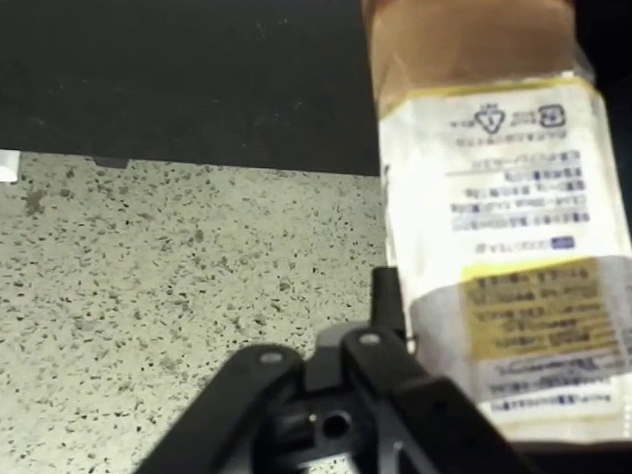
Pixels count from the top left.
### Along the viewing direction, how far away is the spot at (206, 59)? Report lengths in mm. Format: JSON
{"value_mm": 265}

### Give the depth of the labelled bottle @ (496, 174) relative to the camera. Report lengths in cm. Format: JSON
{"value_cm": 13.5}

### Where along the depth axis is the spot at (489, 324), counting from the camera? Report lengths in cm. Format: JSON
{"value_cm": 12.6}

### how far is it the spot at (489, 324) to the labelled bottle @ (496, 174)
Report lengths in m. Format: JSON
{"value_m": 0.033}

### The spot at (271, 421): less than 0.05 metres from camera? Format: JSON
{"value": false}

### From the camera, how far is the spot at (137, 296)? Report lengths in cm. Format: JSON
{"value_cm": 38.7}

